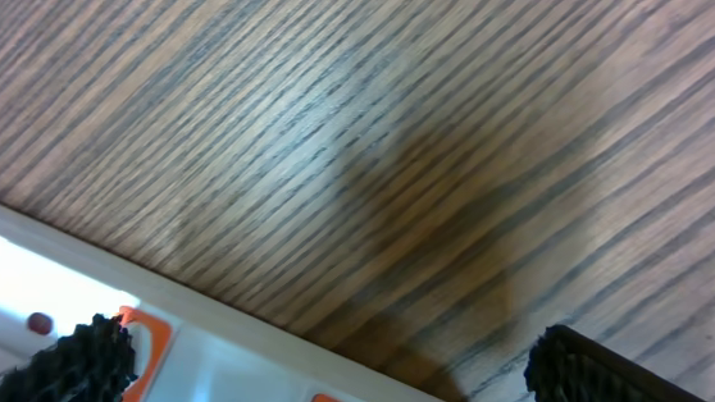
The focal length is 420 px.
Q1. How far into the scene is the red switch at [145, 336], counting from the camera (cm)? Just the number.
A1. 10.1

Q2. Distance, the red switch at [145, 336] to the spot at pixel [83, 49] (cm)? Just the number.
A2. 8.6

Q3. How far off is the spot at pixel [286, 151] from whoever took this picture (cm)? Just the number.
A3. 11.6

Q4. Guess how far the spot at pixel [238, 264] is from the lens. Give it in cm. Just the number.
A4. 12.0

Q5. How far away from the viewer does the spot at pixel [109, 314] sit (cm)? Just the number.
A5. 10.2

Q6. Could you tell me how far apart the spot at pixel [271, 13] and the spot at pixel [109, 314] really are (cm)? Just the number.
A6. 9.0

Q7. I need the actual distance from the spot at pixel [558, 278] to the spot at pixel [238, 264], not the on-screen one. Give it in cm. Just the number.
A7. 8.9

